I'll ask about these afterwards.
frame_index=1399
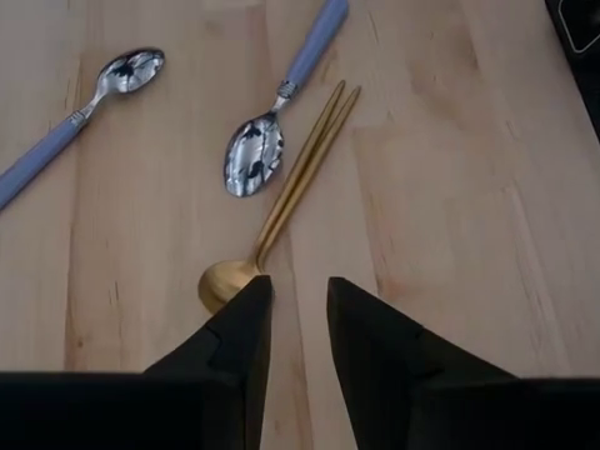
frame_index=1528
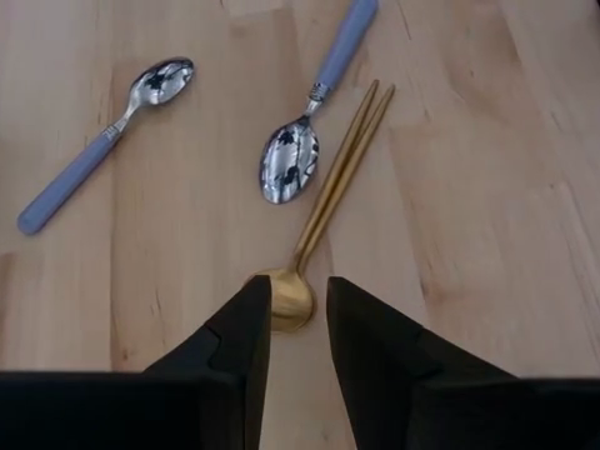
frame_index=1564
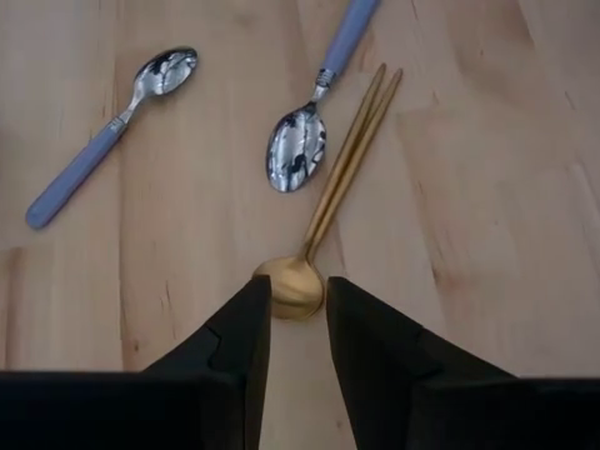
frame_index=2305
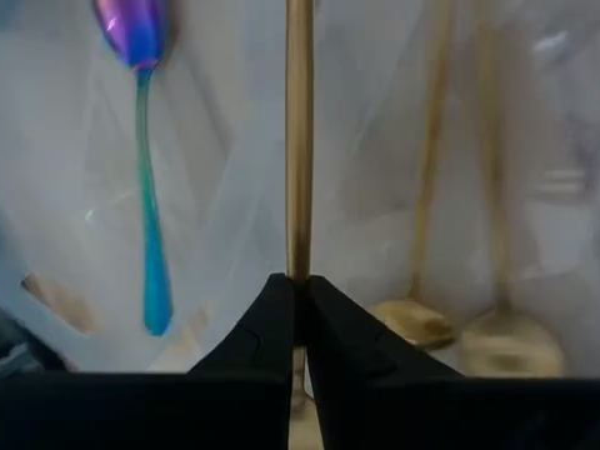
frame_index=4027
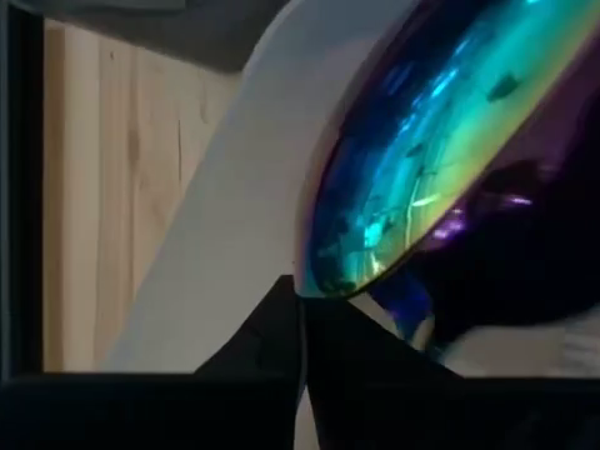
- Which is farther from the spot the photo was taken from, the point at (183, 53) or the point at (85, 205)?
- The point at (85, 205).
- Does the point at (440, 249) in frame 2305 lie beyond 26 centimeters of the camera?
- No.
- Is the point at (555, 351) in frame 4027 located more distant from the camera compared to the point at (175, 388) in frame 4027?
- Yes.
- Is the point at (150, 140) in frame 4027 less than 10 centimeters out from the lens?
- No.
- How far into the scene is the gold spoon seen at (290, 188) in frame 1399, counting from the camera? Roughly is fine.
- 25 centimeters.
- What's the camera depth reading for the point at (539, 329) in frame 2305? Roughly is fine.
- 18 centimeters.
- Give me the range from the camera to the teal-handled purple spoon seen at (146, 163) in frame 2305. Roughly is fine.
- 23 centimeters.
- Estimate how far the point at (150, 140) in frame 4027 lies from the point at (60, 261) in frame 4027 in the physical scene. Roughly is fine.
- 9 centimeters.
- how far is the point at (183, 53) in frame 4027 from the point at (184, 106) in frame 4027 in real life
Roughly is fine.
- 4 centimeters.
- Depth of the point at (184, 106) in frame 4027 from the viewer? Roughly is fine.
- 18 centimeters.
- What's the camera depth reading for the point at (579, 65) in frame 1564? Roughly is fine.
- 26 centimeters.
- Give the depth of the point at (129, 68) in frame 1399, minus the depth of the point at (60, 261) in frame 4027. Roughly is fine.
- 7 centimeters.
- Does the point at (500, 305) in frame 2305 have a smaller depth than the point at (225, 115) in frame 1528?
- Yes.
